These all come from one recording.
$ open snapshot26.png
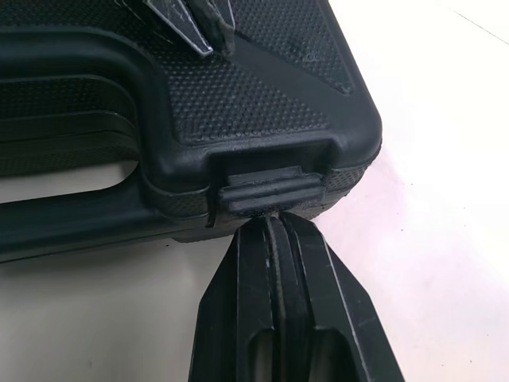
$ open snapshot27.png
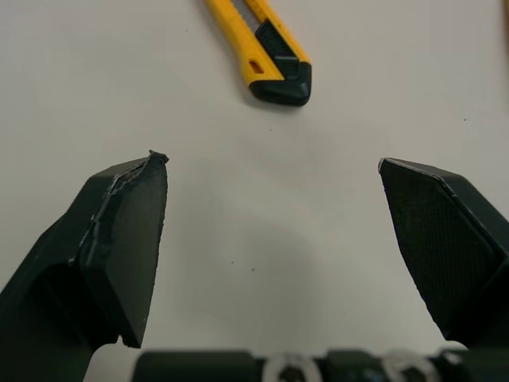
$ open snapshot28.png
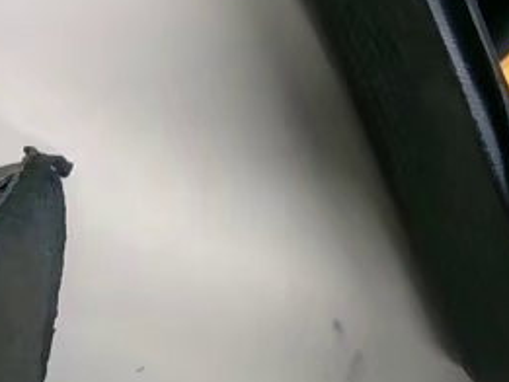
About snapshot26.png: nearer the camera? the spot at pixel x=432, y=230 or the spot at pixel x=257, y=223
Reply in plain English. The spot at pixel x=257, y=223 is closer.
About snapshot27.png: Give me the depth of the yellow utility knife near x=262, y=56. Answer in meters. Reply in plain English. Roughly 0.15 m.
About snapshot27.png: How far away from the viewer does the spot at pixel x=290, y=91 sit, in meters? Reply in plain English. About 0.15 m.
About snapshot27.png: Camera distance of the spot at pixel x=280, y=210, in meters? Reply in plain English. I'd estimate 0.14 m.
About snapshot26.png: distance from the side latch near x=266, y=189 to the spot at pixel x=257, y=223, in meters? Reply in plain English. It comes to 0.01 m.
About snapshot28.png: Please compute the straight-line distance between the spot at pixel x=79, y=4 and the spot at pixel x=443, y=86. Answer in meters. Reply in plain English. Roughly 0.05 m in a straight line.
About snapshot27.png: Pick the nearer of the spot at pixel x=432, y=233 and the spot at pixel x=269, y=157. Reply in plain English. The spot at pixel x=432, y=233 is the nearer one.
